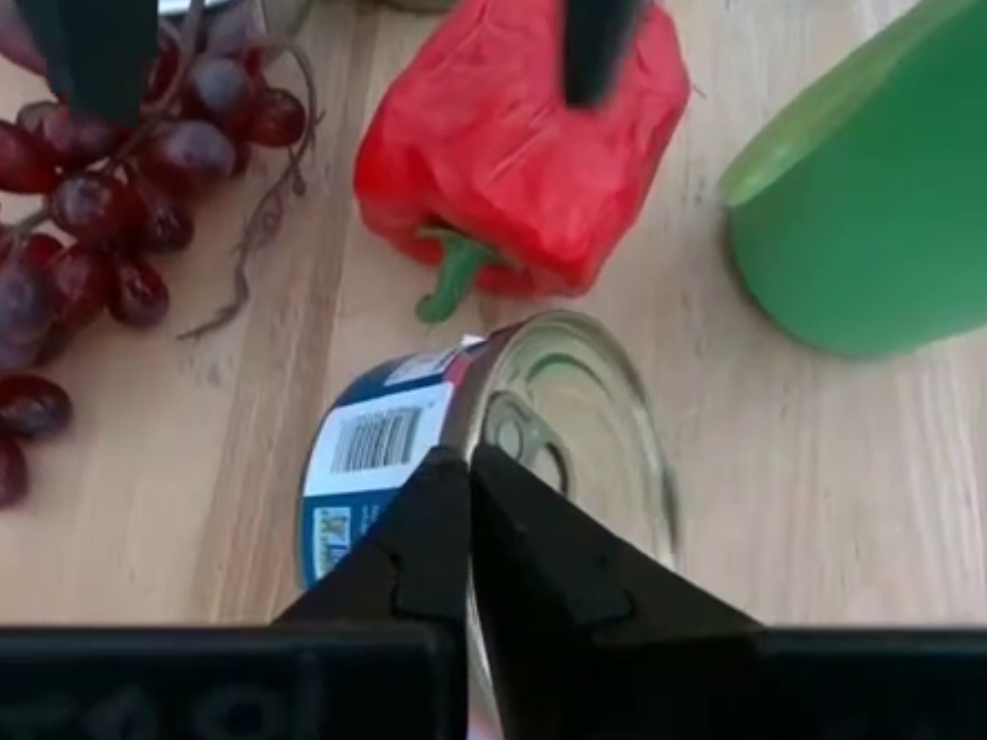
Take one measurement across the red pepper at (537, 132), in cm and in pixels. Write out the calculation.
Actual size ≈ 5.9 cm
Edges: (405, 69), (649, 186)
Apparent size = √((649 − 405)² + (186 − 69)²) = 271 px
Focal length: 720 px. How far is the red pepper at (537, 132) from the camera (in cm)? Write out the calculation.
Distance from the camera = focal length × actual size ÷ apparent size = 720 × 5.9 ÷ 271 = 15.7 cm
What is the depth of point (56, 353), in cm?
19.4
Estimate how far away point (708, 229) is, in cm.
21.6
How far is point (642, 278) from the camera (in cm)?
21.1
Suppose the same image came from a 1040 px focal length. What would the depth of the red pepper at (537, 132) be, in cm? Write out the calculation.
Distance from the camera = focal length × actual size ÷ apparent size = 1040 × 5.9 ÷ 271 = 22.6 cm
